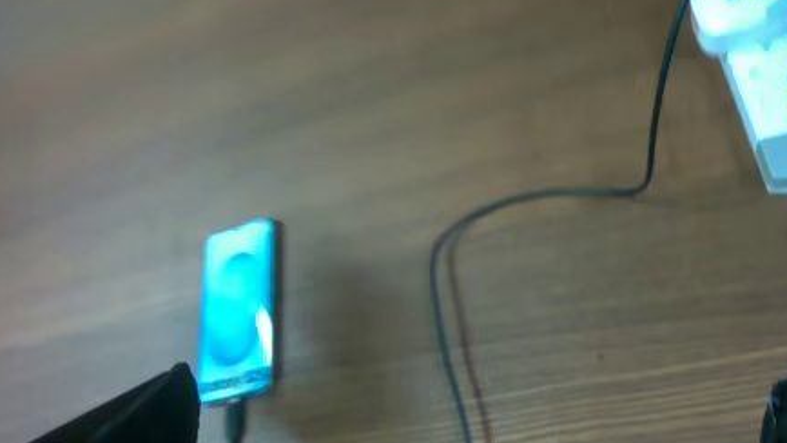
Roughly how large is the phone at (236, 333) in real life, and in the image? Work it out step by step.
Physical size: about 14.3 cm
Edge pixels: (234, 397), (241, 225)
Size in pixels = sqrt((241 - 234)^2 + (397 - 225)^2) = 172 px
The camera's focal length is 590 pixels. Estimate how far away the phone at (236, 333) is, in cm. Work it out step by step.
Depth = focal length * physical size / size in pixels = 590 * 14.3 / 172 = 49.1 cm
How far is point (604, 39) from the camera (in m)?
0.48
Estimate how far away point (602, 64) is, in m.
0.47
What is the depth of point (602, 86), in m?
0.46
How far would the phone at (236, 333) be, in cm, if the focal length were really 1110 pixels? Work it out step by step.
Depth = focal length * physical size / size in pixels = 1110 * 14.3 / 172 = 92.3 cm
